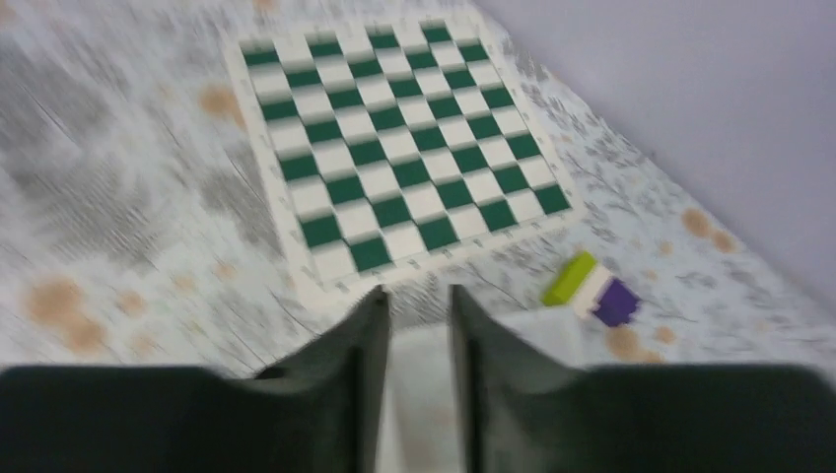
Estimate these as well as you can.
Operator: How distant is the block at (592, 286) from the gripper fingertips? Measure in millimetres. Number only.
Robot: 323
